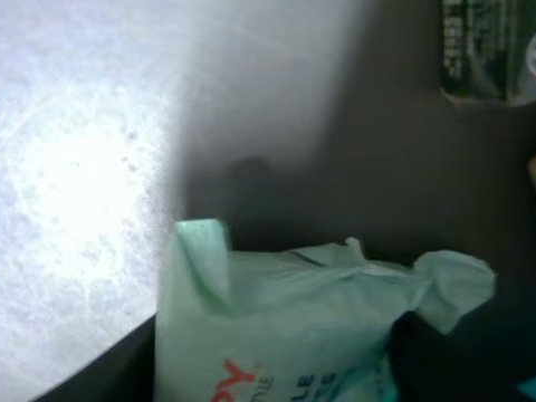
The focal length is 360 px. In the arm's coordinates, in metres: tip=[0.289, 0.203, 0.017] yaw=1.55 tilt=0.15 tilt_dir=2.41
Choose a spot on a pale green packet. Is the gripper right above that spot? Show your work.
Pale green packet: at (287, 324)
Where the gripper would land: (274, 329)
Error right in the image ≈ 0.001 m
Error up in the image ≈ 0.015 m
Image right, in the arm's axes = (cos(yaw), sin(yaw)) = (cos(1.55), sin(1.55)) = (0.021, 1.000)
Image up, in the arm's axes = (-sin(yaw), cos(yaw)) = (-1.000, 0.021)
Move = error right × image right + error up × image up = 0.001 × (0.021, 1.000) + 0.015 × (-1.000, 0.021) = (-0.015, 0.001) m
Goal = tip + move = (0.289, 0.203) + (-0.015, 0.001) = (0.274, 0.204) m
Length of the move = √((-0.015)² + 0.001²) = 0.015 m
Lined up (within 0.02 m)? 0.015 < 0.02, so yes
